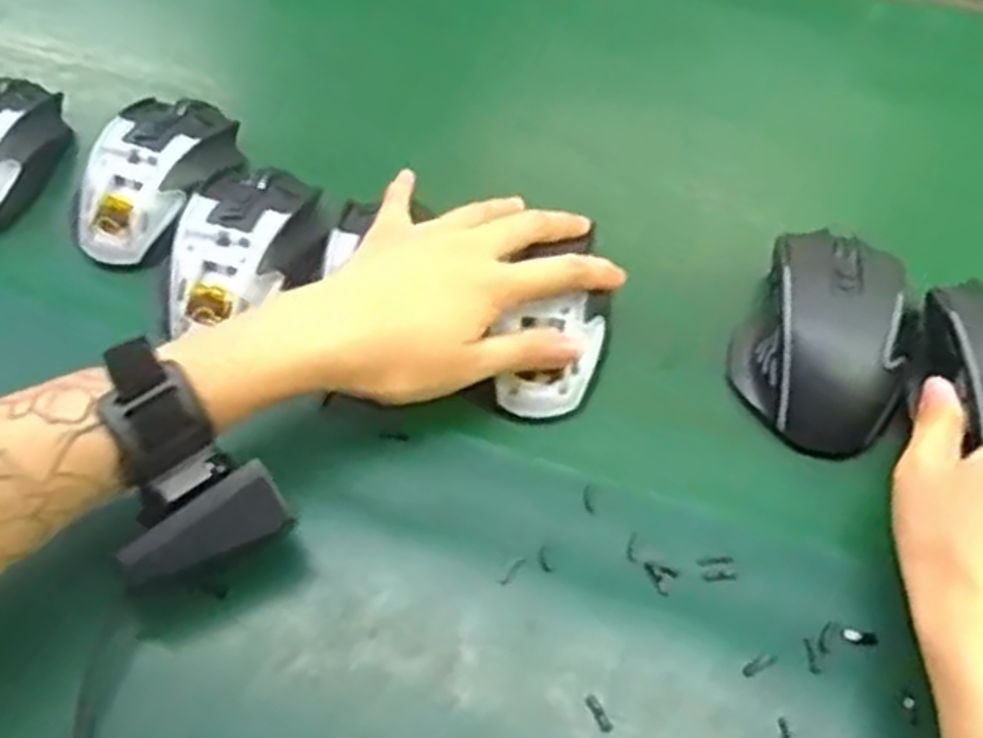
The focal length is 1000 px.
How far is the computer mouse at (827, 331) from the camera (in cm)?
46.6
